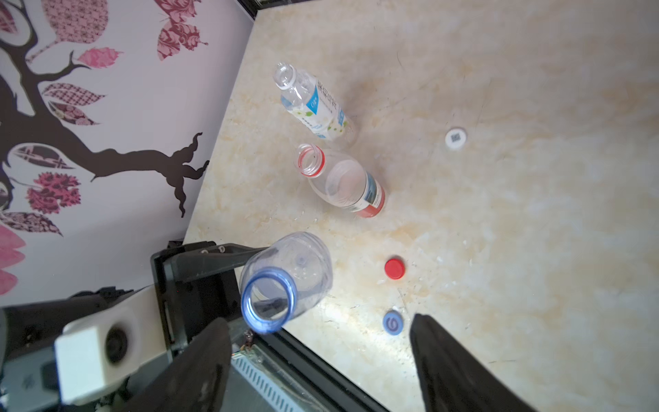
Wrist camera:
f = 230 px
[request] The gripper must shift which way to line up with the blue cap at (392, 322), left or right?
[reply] Going by the photo, right.
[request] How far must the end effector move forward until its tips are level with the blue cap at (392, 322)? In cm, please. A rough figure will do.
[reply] 19 cm forward.
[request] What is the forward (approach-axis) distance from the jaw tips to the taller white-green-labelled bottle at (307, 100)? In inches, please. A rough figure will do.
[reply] The taller white-green-labelled bottle at (307, 100) is 11 in ahead.
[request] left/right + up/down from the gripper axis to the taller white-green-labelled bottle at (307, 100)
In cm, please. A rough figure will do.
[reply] The in-plane displacement from the gripper axis to the taller white-green-labelled bottle at (307, 100) amounts to 2 cm to the left and 6 cm up.
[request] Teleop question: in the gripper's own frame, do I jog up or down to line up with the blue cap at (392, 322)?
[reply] For pointing at the blue cap at (392, 322), the required vertical shift in the gripper's frame is down.
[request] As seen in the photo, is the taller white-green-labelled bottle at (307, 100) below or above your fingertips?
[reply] The taller white-green-labelled bottle at (307, 100) appears above the fingertips in the photo.
